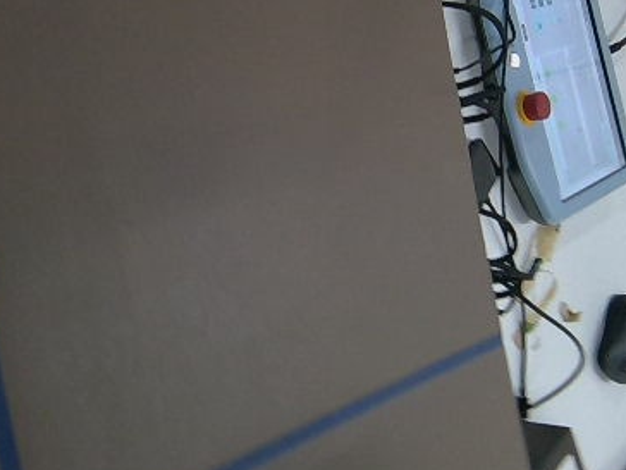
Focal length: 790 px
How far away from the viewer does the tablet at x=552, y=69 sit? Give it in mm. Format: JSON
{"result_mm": 878}

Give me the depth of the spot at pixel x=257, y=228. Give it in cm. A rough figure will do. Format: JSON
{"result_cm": 48}

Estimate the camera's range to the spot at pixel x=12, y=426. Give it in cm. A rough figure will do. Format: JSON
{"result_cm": 36}

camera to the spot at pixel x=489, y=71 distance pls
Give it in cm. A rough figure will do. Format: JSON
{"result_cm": 80}

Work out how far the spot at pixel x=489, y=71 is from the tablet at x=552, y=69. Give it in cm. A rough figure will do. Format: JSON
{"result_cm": 11}

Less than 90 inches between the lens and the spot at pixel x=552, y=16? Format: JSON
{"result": true}

